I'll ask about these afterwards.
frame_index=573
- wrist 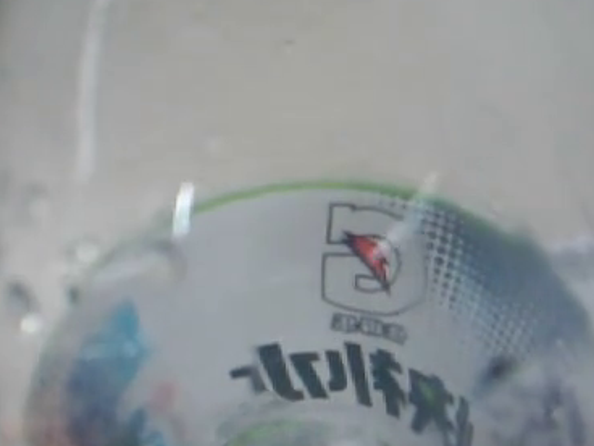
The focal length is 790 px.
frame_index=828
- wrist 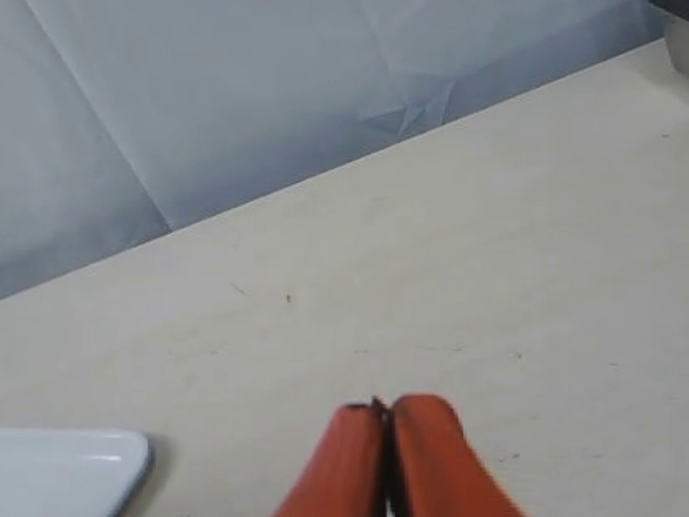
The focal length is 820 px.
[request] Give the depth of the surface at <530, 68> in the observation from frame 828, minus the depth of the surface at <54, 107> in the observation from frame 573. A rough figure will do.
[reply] 13 inches
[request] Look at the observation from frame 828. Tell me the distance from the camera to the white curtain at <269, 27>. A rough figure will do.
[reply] 27 inches
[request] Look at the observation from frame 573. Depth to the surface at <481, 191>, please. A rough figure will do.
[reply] 13 inches
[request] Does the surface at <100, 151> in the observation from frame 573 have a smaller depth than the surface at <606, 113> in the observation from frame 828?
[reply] yes
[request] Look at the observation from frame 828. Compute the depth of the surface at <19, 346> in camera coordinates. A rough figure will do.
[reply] 25 inches
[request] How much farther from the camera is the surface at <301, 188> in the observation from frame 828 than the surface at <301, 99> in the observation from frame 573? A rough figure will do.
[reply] 12 inches
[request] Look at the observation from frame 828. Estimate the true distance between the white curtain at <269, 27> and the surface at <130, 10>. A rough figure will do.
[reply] 4 inches
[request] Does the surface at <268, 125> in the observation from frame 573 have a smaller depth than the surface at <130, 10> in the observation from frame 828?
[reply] yes
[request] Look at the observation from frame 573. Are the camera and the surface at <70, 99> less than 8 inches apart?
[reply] no
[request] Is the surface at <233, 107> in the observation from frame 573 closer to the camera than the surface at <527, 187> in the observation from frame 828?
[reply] yes
